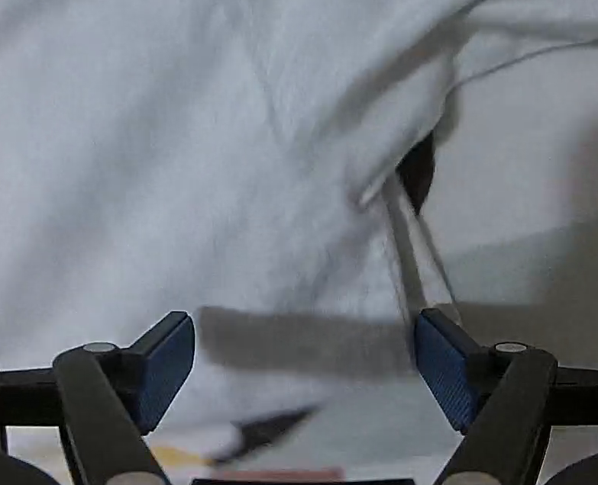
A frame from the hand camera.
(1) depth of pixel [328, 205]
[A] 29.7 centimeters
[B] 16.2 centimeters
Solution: [B] 16.2 centimeters
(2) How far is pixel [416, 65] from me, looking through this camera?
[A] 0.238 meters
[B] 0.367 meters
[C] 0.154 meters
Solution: [C] 0.154 meters
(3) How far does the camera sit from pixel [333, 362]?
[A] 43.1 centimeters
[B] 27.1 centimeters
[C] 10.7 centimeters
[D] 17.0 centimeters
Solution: [D] 17.0 centimeters
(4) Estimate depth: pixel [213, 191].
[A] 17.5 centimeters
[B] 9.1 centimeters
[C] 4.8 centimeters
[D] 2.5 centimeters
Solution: [A] 17.5 centimeters
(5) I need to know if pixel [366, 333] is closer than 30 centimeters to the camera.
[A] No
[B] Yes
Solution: [B] Yes
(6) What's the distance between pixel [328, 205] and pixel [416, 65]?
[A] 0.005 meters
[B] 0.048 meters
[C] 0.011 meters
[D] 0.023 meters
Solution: [B] 0.048 meters
